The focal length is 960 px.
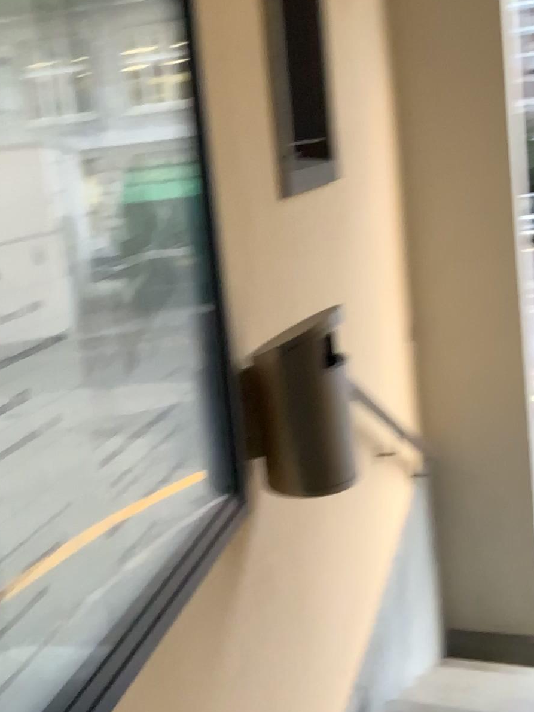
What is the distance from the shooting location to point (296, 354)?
5.65 ft

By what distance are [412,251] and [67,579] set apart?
322cm

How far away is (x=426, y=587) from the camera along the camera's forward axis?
12.1 feet

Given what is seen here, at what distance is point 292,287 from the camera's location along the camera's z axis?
2635 millimetres

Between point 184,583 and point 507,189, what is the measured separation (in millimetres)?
2941

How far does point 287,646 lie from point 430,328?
90.0 inches

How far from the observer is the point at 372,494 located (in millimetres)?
2893

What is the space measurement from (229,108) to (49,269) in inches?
40.0

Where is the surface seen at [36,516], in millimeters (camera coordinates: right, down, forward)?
(-237, 165, 994)

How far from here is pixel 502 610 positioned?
14.3ft

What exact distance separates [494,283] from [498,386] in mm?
445

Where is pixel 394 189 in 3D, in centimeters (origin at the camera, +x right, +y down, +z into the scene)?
(54, -71, 406)

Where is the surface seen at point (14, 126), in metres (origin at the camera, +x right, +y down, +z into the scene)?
(-0.26, -0.24, 0.97)

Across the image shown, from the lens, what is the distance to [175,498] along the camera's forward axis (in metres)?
1.41

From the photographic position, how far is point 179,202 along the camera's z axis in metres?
1.46

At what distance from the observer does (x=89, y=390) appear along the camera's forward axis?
114cm

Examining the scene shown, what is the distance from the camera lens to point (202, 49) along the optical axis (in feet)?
5.75

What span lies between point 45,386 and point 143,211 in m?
0.38
